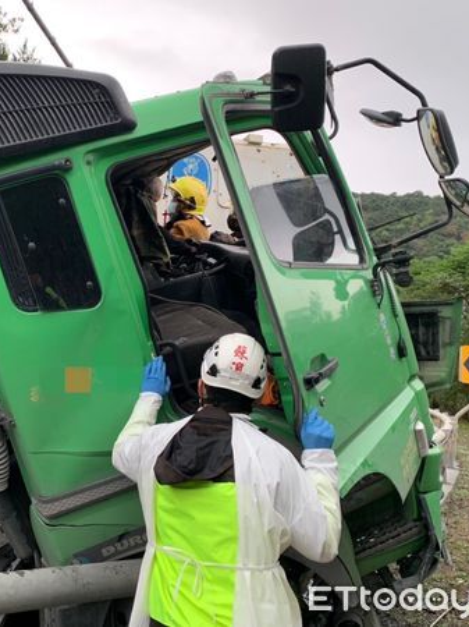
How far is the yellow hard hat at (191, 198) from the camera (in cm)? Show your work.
Edges: (190, 175), (190, 213)
Real span ≈ 20.0 cm
Span in the image = 213 - 175 = 38 px
Focal length ≈ 710 px
Depth = focal length * real span / span in the image = 710 * 20.0 / 38 = 373.7 cm
